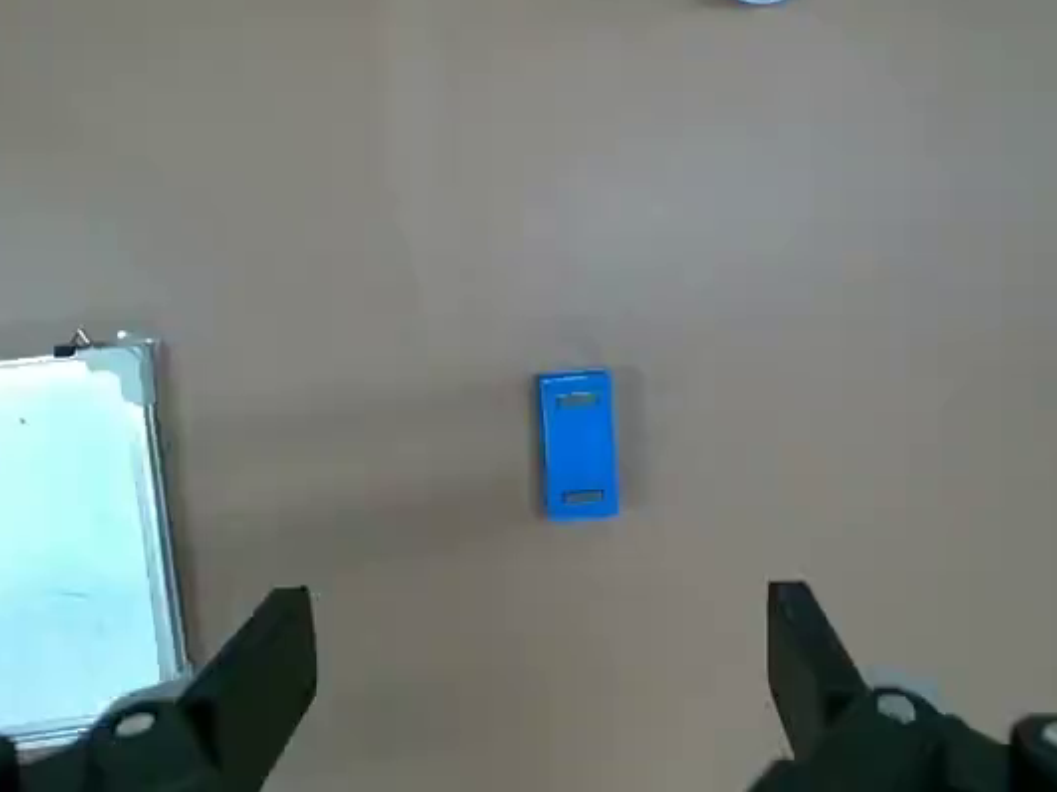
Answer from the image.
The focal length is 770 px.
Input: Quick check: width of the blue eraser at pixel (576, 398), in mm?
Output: 52
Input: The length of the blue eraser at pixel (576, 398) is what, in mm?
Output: 110
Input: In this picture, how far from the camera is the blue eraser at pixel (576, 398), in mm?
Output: 561
